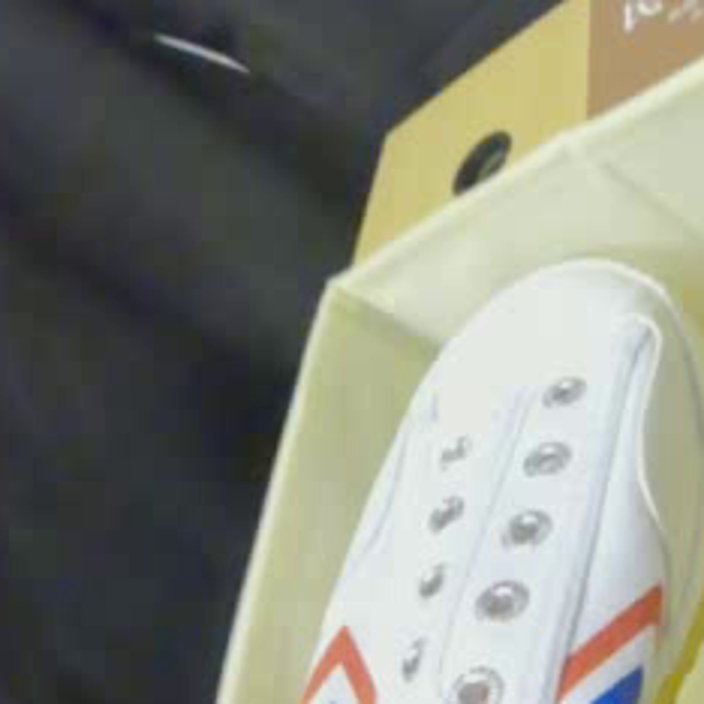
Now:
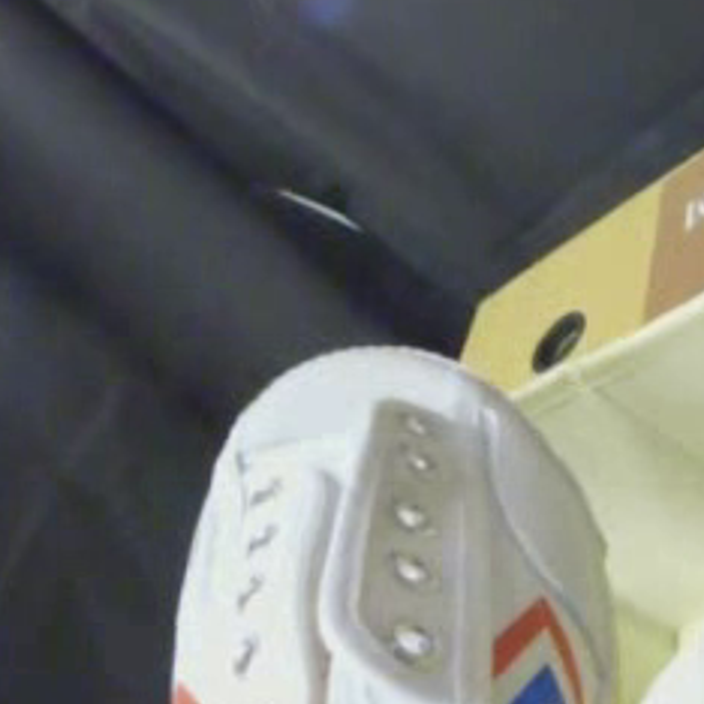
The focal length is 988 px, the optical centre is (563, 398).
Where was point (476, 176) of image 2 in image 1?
[375, 1]
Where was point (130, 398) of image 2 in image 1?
[16, 273]
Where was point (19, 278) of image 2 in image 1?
out of view
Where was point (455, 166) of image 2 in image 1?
out of view
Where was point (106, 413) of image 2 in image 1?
out of view
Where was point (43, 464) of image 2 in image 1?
out of view
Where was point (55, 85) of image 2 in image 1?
out of view
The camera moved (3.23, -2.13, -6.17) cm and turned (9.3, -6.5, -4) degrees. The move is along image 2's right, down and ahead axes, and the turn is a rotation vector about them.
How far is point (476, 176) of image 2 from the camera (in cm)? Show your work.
Match in image 1: (375, 1)
Lens distortion: too large to triangulate
Depth ~ 103.4 cm
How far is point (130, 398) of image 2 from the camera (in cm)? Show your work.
Match in image 1: (16, 273)
Lens distortion: too large to triangulate
Depth ~ 83.6 cm
